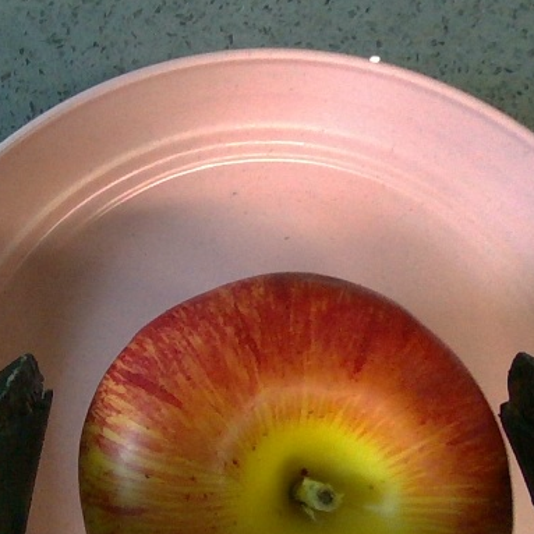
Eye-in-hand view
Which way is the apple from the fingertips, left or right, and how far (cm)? right 0.3
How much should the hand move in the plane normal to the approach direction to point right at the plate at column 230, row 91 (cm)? left 0.5, up 3.0
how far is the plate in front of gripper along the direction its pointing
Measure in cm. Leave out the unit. 7.5
